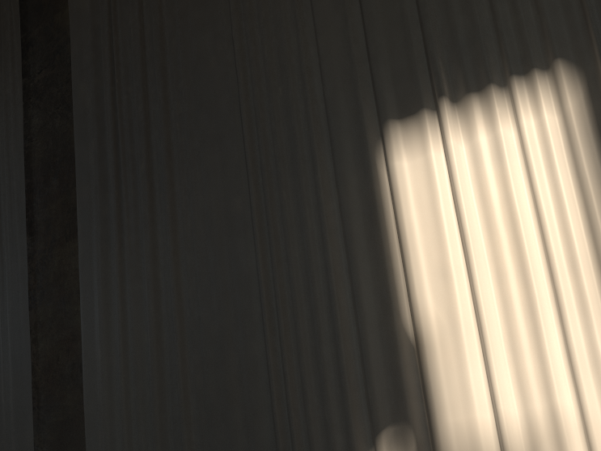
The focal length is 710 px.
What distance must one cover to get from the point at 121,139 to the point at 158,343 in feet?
8.63

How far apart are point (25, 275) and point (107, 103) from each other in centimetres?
246

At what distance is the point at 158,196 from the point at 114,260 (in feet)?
3.01

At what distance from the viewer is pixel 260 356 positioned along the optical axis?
713cm

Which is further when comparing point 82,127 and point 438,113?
point 82,127

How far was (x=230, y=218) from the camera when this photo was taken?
7.72m

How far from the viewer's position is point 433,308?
6.36 m

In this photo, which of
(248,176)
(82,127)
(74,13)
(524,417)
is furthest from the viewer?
(74,13)

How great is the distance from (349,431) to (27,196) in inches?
229

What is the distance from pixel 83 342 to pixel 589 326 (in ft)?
18.4

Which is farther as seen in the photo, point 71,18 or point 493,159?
point 71,18

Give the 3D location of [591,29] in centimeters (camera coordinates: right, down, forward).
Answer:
(245, -163, 625)

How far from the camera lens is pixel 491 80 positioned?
662cm

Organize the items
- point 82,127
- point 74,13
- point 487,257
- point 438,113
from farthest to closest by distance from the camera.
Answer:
point 74,13
point 82,127
point 438,113
point 487,257

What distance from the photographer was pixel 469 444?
5.88 metres

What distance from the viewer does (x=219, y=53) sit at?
8.36 metres

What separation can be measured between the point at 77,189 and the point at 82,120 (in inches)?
36.2

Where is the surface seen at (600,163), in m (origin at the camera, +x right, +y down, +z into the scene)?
(2.48, -0.50, 6.01)

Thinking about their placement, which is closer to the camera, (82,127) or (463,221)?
(463,221)

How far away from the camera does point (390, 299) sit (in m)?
6.54

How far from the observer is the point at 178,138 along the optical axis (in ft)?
27.5

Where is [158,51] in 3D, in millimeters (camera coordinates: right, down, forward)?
(-1720, -2080, 8823)

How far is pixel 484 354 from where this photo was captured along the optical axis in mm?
6060
